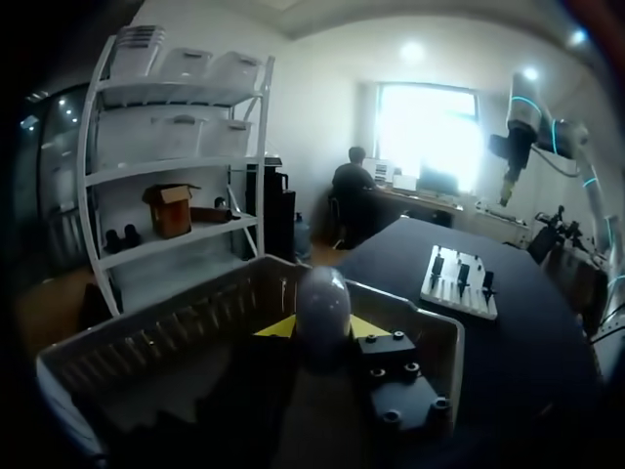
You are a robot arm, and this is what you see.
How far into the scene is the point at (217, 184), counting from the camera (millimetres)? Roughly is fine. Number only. 1504
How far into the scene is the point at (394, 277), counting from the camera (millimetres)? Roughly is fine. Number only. 377
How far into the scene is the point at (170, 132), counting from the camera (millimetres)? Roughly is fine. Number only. 742
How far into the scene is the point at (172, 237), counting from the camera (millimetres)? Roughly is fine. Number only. 904
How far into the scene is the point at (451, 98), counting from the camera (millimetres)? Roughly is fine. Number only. 2068
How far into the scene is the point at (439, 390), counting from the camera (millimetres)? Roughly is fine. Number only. 100
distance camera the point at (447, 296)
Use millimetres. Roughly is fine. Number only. 298
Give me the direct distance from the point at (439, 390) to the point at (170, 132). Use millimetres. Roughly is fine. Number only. 1268
